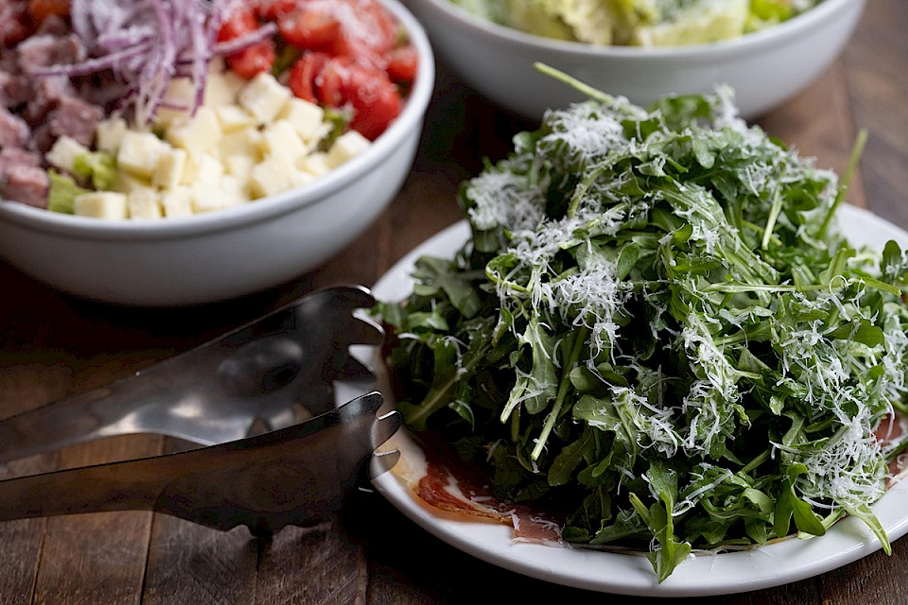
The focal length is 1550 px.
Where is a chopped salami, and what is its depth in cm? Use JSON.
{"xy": [50, 52], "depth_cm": 70.9}
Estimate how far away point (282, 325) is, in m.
0.648
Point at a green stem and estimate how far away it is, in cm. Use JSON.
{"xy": [560, 392], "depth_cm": 58.3}
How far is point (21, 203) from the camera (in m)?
0.671
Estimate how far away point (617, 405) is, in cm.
57.1
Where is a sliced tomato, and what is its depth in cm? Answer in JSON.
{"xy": [372, 101], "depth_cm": 72.6}
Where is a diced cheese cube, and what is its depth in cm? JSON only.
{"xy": [208, 185], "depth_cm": 68.2}
